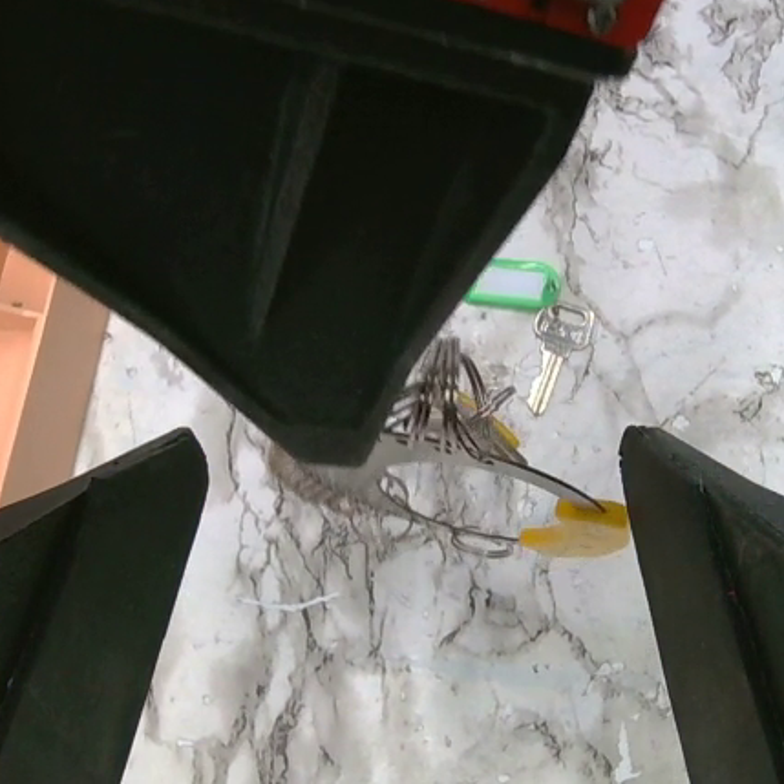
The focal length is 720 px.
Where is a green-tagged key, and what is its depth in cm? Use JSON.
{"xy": [527, 286], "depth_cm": 32.1}
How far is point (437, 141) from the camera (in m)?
0.08
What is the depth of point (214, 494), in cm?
30.7
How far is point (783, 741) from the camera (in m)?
0.08
